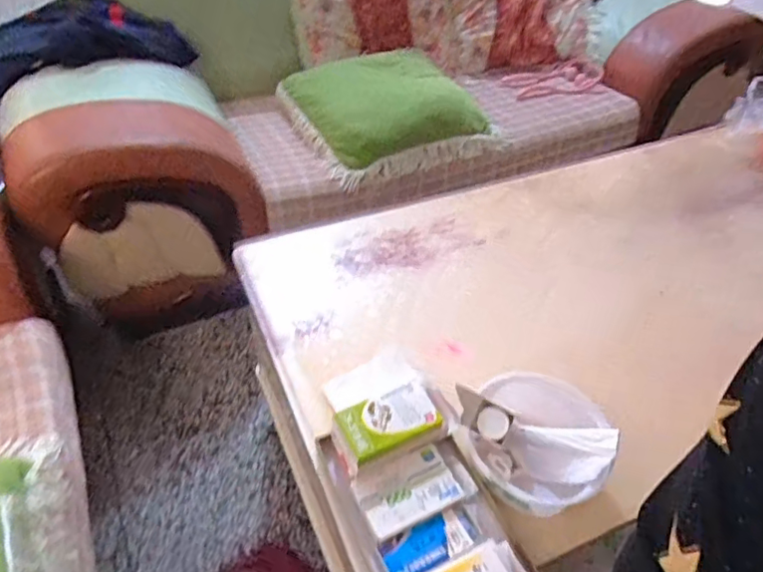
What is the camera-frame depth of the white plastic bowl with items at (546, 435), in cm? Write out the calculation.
Edges: (454, 439), (620, 439)
Physical span parallel to the image plane: about 21.2 cm
Apparent span = 620 - 454 = 166 px
Focal length: about 570 px
Distance = focal length * physical span / apparent span = 570 * 21.2 / 166 = 72.8 cm
